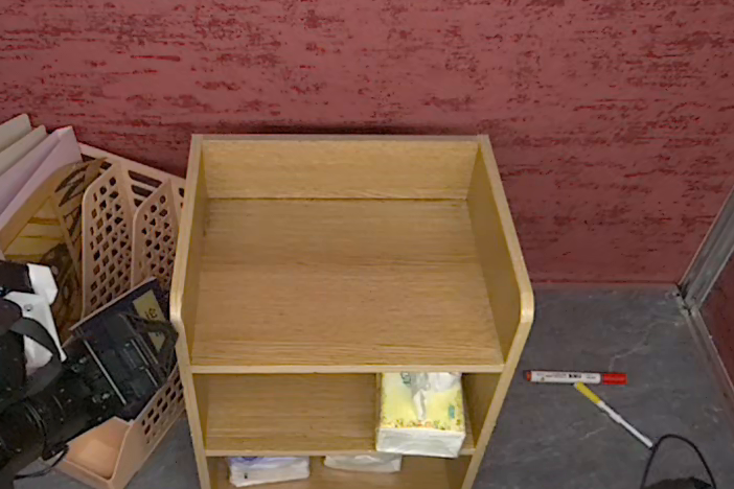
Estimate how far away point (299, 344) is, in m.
0.73
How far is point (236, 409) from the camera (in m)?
0.87
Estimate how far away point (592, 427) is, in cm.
107.0
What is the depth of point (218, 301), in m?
0.77
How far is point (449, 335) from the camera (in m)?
0.75
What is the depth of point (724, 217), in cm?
114.6
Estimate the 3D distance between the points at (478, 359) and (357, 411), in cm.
19.1
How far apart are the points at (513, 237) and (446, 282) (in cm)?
9.1
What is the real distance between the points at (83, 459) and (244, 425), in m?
0.29
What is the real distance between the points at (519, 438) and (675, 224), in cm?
44.8
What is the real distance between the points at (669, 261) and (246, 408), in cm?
78.7
